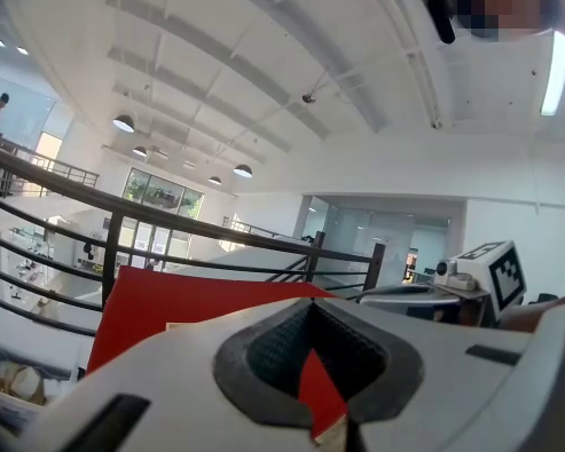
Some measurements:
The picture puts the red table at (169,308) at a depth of 0.54 meters.
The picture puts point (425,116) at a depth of 2.06 meters.
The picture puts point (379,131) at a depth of 2.91 meters.
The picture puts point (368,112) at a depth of 2.64 meters.
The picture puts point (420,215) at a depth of 3.51 meters.
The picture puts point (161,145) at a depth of 5.81 meters.
